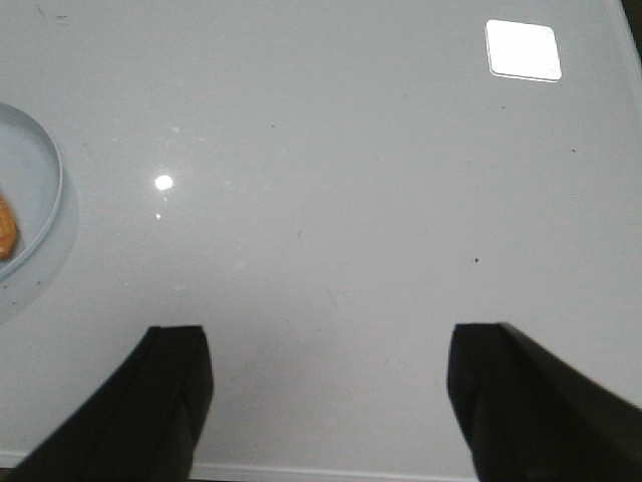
Distance to the point at [399, 331] exceeds distance to the point at [494, 428] by how much? -> Approximately 11.6 inches.
Depth-wise, the point at [254, 162] or the point at [31, 343]: which comes first? -> The point at [31, 343].
closer one? the point at [376, 447] / the point at [535, 140] -> The point at [376, 447].
Camera-to-point at [532, 86] range? -> Approximately 20.0 inches.
Next, the distance between the point at [535, 140] and the point at [254, 162]. -> Approximately 10.6 inches.
